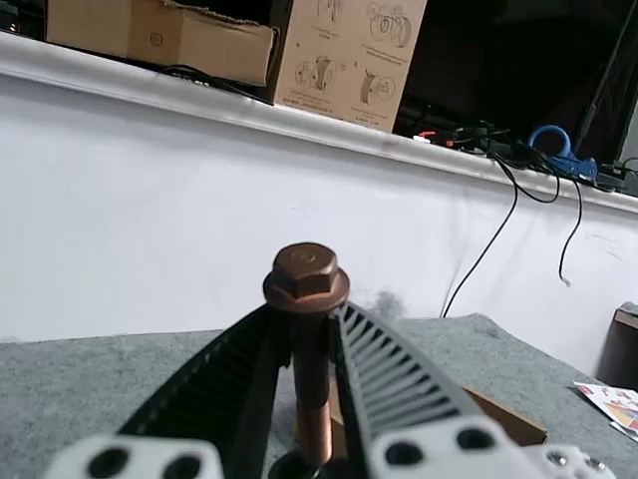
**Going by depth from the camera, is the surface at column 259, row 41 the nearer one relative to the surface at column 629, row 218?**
Yes.

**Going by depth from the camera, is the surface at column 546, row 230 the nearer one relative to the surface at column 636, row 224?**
Yes.

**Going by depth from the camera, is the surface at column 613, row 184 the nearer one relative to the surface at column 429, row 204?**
No.

